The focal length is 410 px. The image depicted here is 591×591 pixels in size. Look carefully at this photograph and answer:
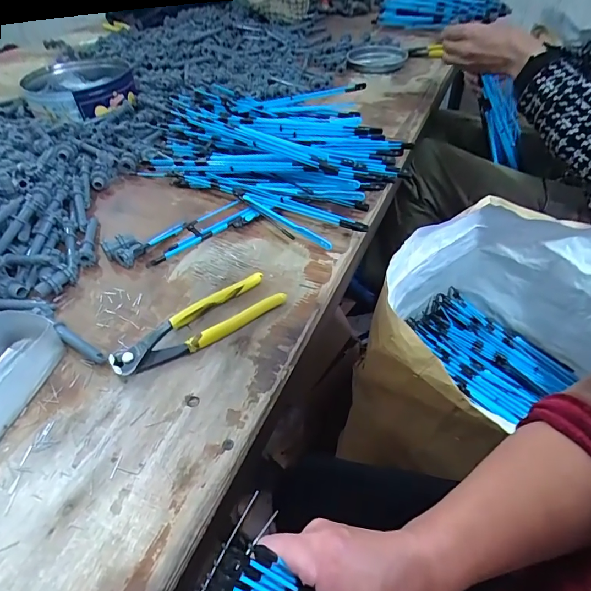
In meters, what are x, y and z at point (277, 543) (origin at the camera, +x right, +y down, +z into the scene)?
(-0.011, 0.144, 0.237)

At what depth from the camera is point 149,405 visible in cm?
33.6

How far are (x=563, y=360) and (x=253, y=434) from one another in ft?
2.086

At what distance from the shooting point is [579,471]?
0.259 meters

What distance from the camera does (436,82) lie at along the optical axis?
0.809m

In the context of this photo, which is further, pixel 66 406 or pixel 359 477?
pixel 359 477

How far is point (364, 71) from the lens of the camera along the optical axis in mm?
1011

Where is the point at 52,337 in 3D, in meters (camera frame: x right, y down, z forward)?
(-0.219, 0.038, 0.369)

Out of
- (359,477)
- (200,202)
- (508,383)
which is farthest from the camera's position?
(508,383)

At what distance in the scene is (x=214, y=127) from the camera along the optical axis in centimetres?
59.9

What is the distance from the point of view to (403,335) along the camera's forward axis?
44.3 cm

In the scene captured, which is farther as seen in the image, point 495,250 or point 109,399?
point 495,250

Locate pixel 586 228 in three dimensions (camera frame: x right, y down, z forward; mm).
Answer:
(400, -93, 565)

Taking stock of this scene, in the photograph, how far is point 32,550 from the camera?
0.865ft

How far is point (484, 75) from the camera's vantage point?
64.8 centimetres

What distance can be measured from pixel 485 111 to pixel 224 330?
64.9 centimetres

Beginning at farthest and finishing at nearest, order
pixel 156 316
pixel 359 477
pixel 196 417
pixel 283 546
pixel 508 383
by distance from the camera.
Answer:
pixel 508 383 > pixel 359 477 > pixel 156 316 > pixel 196 417 > pixel 283 546

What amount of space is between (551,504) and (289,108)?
64.6cm

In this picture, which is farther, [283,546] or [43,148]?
[43,148]

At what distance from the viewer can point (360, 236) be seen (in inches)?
18.93

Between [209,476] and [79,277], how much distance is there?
0.288 m

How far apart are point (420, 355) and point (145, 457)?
0.282m

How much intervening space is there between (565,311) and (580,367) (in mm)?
126
